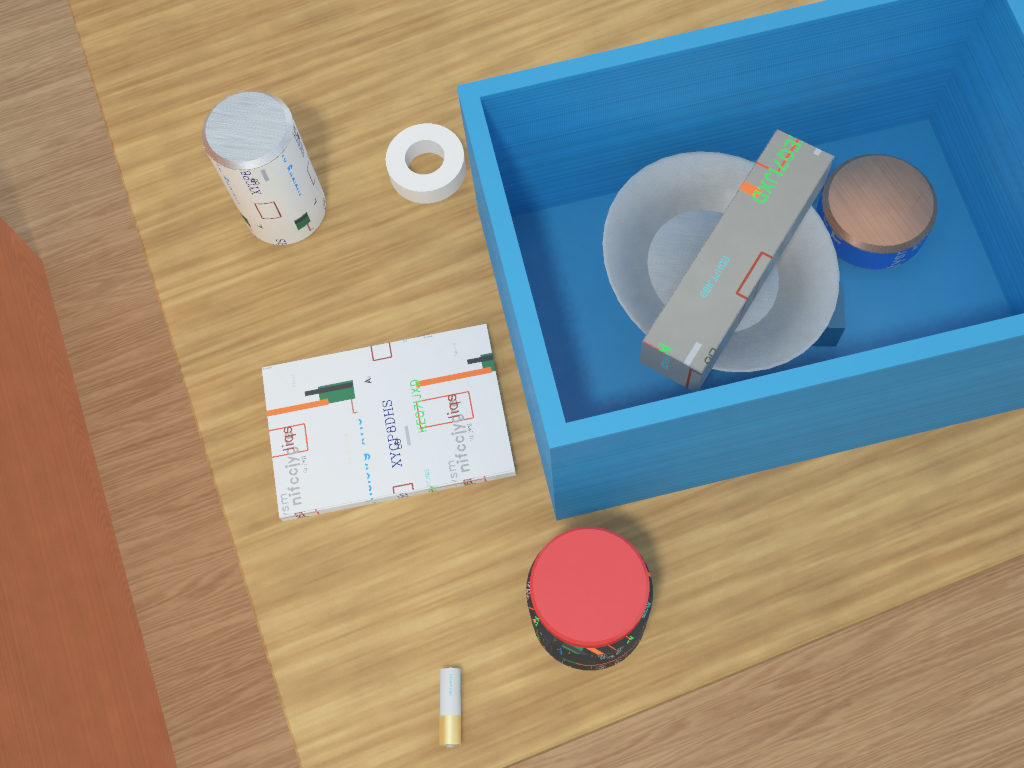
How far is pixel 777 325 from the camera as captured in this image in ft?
2.758

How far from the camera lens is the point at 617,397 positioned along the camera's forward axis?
87.3 centimetres

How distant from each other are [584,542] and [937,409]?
0.267 metres

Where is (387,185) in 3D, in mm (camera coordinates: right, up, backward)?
(-101, 161, -952)

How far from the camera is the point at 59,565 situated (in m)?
1.294

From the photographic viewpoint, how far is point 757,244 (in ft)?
2.580

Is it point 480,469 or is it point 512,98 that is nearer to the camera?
point 512,98

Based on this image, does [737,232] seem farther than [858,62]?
No

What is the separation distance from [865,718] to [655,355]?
825mm

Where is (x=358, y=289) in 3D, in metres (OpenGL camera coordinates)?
(-0.120, 0.074, -0.920)

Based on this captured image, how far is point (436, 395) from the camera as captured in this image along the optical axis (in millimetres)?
873

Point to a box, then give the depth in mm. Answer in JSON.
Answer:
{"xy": [735, 261], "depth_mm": 782}

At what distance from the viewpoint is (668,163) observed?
2.820ft

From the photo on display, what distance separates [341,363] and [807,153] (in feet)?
1.212

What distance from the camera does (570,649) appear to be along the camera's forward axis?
732 millimetres

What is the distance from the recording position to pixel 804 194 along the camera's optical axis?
0.799 metres

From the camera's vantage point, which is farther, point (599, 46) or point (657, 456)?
point (599, 46)

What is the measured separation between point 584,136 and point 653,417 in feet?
0.839
